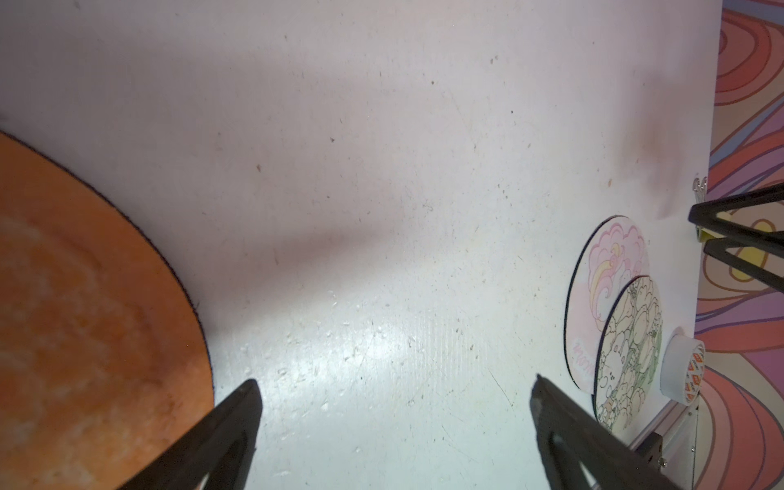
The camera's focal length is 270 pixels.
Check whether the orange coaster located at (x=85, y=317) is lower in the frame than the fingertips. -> No.
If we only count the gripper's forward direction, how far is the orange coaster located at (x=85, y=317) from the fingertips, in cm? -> That'd be 0.8 cm.
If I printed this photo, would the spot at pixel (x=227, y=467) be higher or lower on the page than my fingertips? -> The spot at pixel (x=227, y=467) is lower in the photo.
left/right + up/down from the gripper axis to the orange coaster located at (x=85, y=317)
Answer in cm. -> Move the gripper 10.2 cm left and 2.6 cm up.
